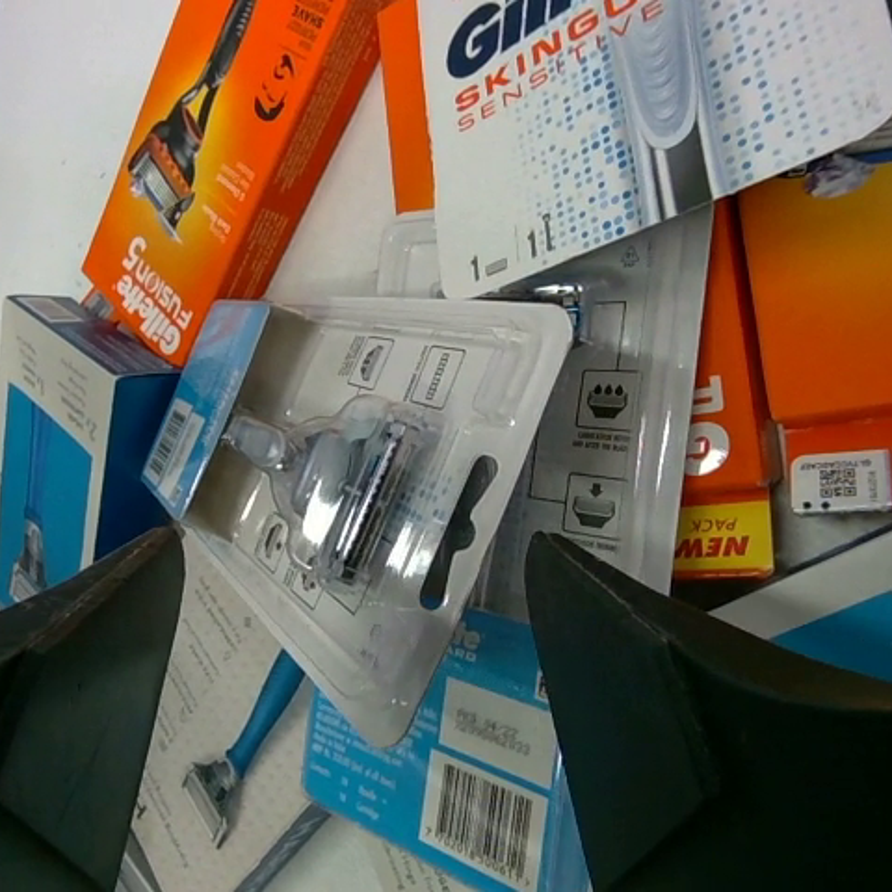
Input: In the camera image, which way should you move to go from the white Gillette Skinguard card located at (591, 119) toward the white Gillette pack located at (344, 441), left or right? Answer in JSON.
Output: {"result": "left"}
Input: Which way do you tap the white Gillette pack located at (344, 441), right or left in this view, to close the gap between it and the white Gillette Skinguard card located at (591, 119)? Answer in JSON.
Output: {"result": "right"}
